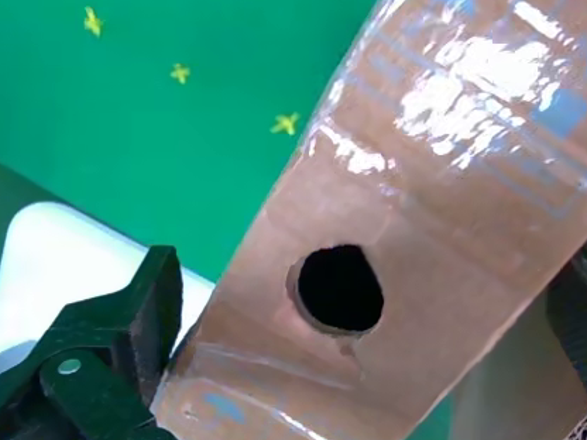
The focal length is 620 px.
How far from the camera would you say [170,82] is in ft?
1.257

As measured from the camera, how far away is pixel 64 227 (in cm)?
45.4

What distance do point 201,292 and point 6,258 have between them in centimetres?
16.6

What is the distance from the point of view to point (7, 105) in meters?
0.429

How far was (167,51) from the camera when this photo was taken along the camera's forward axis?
374mm

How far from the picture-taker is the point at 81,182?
1.436 ft

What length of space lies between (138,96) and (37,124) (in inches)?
3.36

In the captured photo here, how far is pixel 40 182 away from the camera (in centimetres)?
44.9

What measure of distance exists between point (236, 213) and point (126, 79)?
0.108 meters

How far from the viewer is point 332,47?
1.124ft

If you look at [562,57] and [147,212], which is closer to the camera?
[562,57]

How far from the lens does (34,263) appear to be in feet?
1.566

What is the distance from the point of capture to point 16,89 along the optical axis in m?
0.421

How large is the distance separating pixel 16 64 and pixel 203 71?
0.134 m

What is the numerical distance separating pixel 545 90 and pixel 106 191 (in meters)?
0.375

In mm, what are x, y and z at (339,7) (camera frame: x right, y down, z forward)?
(25, -114, 332)

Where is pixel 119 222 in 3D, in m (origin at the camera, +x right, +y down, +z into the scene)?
(-0.122, 0.002, 0.442)

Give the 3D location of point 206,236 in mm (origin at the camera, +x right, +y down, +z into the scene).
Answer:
(-58, 11, 423)

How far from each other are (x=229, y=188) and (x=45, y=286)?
0.609ft
